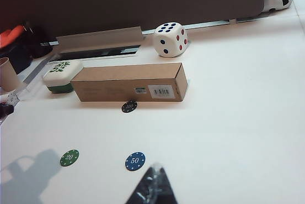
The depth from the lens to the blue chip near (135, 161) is 471 mm.
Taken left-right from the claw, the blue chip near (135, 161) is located 79 mm left.
